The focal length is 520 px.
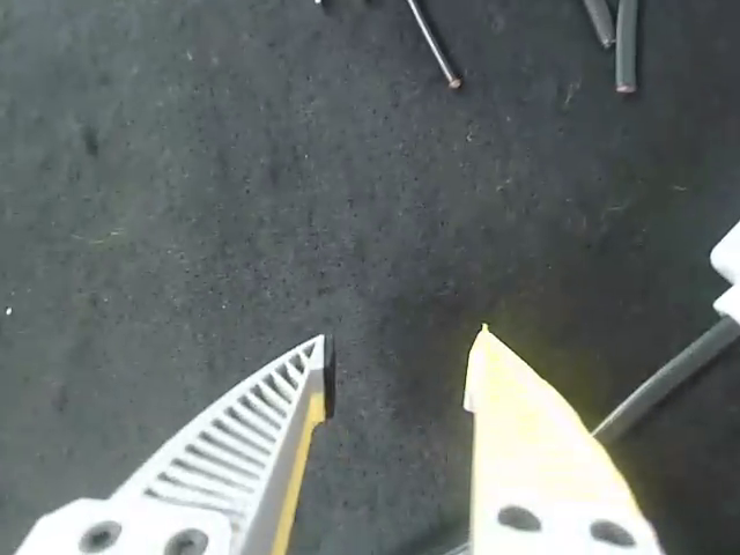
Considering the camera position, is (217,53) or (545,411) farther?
(217,53)

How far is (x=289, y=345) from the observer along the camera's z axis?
0.150m

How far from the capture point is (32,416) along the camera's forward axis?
0.172 metres

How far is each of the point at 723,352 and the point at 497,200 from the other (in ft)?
0.206

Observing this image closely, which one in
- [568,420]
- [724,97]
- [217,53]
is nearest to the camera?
[568,420]

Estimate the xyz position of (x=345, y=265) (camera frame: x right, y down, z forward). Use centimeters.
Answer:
(-0.4, -0.2, 14.6)

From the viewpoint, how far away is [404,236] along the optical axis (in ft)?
0.467

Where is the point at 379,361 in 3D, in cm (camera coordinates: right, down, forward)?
(0.6, 2.5, 14.3)

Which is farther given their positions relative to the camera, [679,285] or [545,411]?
[679,285]

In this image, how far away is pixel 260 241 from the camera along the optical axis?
15.3 centimetres

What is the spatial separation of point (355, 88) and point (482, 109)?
3.5cm

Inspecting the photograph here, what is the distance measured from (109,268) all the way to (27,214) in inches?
1.45

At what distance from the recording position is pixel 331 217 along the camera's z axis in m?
0.148

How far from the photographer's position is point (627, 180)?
0.129 meters

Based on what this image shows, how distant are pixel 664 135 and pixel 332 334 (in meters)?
0.097

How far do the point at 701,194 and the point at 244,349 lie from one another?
12.5 centimetres

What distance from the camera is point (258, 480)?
3.20 inches

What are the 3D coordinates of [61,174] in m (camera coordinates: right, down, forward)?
(-0.096, -0.031, 0.171)

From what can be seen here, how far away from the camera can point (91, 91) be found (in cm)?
16.8

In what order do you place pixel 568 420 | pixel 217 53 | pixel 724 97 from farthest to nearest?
pixel 217 53, pixel 724 97, pixel 568 420

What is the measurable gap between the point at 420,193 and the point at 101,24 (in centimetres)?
11.7

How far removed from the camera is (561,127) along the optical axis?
0.133 metres
